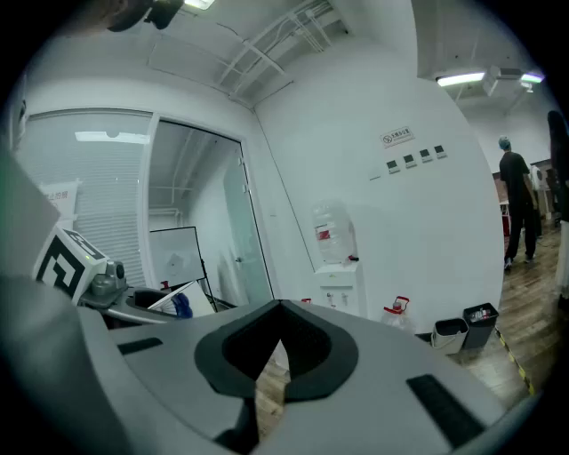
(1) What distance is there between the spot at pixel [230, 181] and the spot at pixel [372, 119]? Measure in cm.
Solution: 194
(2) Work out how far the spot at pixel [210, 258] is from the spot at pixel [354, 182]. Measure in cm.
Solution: 299
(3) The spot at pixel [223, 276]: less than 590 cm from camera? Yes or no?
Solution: yes
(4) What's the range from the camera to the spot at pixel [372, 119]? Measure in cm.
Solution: 80
